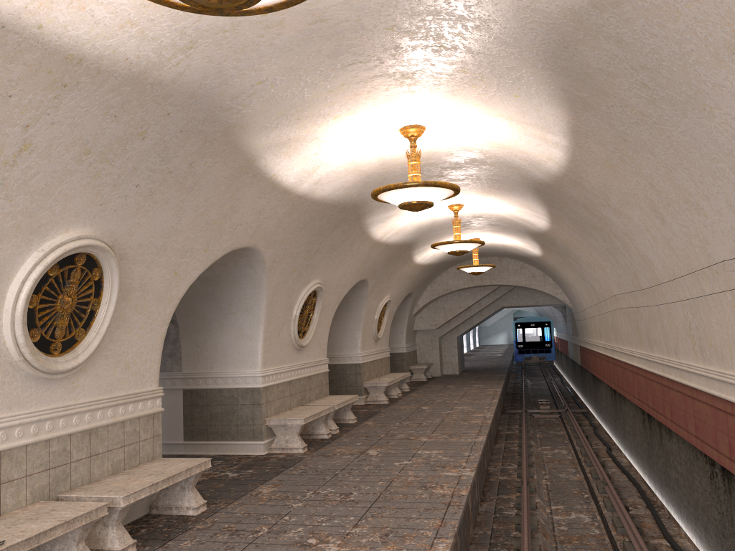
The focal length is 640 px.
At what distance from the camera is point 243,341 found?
949 cm

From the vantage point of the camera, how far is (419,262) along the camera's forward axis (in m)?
17.1

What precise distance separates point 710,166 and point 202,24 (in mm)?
3582

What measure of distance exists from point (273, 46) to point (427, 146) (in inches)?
136

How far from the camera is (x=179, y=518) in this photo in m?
6.19

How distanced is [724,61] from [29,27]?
12.4ft

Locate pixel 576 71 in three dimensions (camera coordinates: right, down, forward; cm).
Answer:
(153, -150, 467)

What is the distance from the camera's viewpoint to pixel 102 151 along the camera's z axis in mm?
4804

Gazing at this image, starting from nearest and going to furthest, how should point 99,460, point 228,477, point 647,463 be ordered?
point 99,460 → point 228,477 → point 647,463

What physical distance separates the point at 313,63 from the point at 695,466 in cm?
636

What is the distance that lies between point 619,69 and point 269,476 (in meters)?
6.00

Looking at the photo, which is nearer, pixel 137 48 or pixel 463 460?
pixel 137 48

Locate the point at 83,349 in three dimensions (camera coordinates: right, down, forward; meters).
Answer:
(-2.44, 0.64, 5.48)

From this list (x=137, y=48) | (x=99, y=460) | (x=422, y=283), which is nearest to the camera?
(x=137, y=48)

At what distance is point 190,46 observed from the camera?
446cm

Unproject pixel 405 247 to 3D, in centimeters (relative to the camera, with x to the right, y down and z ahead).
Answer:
(85, -64, 1444)

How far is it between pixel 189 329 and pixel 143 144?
5.03m

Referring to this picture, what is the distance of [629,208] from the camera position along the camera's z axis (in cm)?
682

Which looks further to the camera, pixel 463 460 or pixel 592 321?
pixel 592 321

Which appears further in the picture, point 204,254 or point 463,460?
point 463,460

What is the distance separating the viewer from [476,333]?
181 ft

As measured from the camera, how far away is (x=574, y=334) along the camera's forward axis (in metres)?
22.9

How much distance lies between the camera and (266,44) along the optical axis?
4.78 m
